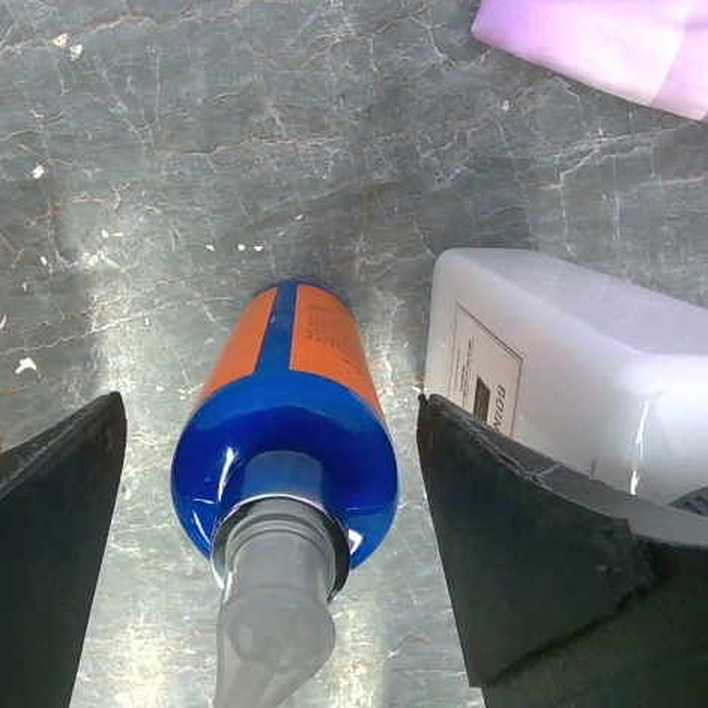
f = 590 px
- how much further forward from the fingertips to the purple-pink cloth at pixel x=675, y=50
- 129 mm.
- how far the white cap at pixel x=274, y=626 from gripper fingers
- 64 mm.
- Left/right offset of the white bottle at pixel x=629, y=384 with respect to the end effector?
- 63 mm right.
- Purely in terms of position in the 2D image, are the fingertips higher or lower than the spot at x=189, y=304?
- Lower.
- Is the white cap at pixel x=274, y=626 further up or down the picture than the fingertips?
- Down.
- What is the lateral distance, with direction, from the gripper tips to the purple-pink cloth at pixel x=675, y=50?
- 143 mm right.
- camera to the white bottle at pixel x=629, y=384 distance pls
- 101 mm.
